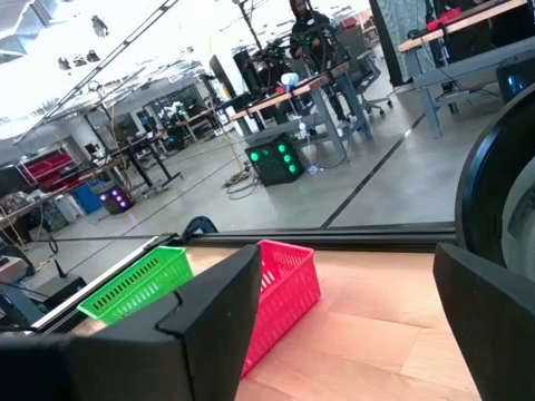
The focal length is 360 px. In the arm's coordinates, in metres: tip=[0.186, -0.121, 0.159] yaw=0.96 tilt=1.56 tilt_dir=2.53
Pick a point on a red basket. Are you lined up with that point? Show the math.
Red basket: pixel (289, 280)
Where the gripper would land if lowered vertically: below the image
Error right in the image ≈ -0.101 m
Error up in the image ≈ 0.215 m
Image right, in the arm's axes = (cos(yaw), sin(yaw)) = (cos(0.96), sin(0.96)) = (0.574, 0.819)
Image up, in the arm's axes = (-sin(yaw), cos(yaw)) = (-0.819, 0.574)
Move = error right × image right + error up × image up = -0.101 × (0.574, 0.819) + 0.215 × (-0.819, 0.574) = (-0.234, 0.041) m
Target = tip + move = (0.186, -0.121) + (-0.234, 0.041) = (-0.048, -0.080) m
Length of the move = √((-0.234)² + 0.041²) = 0.238 m
Lined up (within 0.02 m)? 0.238 ≥ 0.02, so no
